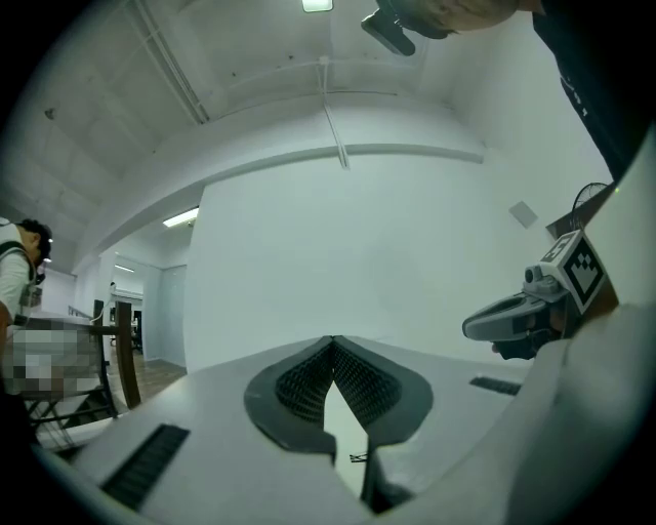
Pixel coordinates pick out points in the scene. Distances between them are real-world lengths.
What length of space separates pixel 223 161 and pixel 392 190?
4.086ft

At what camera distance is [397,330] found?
59.5 cm

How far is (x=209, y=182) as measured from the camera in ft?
2.980

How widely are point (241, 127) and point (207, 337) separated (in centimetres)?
175.5

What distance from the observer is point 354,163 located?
0.872m

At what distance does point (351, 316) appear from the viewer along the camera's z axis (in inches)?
24.61

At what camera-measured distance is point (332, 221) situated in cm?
75.8

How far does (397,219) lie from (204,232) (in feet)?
3.672

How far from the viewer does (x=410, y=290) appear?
641 millimetres

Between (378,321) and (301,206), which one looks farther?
(301,206)

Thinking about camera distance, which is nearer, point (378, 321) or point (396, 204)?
point (378, 321)

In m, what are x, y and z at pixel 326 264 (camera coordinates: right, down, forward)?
(-0.014, 0.018, 0.696)

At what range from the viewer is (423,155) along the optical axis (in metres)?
0.886

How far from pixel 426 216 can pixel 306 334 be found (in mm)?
843

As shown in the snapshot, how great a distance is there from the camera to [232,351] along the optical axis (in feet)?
1.958

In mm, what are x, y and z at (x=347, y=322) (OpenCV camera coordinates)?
(77, 262, 619)

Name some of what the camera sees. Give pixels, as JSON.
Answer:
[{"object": "tiny glasses", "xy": [357, 457]}]

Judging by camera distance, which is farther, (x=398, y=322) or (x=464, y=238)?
(x=464, y=238)
